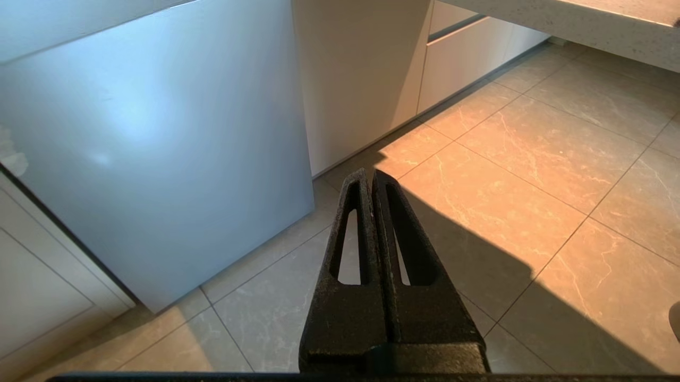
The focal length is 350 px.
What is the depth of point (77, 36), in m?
0.549
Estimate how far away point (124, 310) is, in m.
1.020
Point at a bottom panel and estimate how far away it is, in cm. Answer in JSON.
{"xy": [159, 158], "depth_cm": 74.9}
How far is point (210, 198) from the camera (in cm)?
90.1
